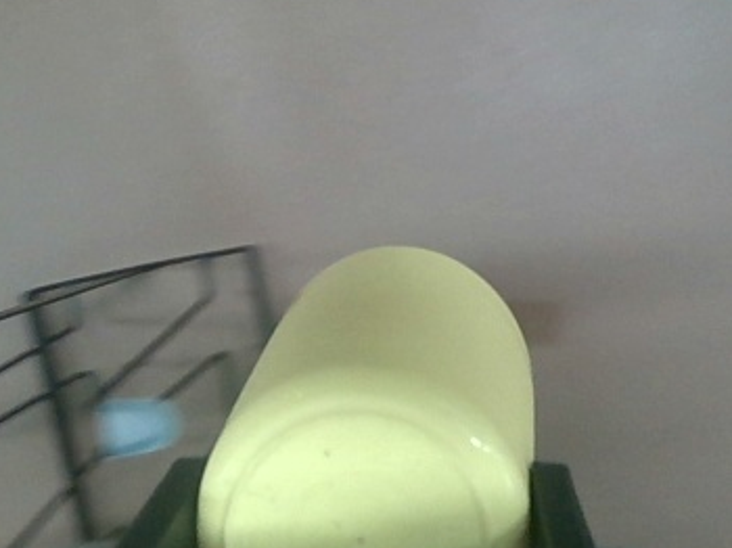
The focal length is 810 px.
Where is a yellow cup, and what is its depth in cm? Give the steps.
Location: (362, 515)
Edges: (209, 458), (526, 481)
Size in pixels = √((526 − 209)² + (481 − 458)²) = 318 px
Real size ≈ 5.3 cm
Distance from the camera = focal length × real size / size in pixels = 810 × 5.3 / 318 = 13.5 cm
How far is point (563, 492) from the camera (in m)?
0.140
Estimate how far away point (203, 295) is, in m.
0.439
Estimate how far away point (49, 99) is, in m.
0.441
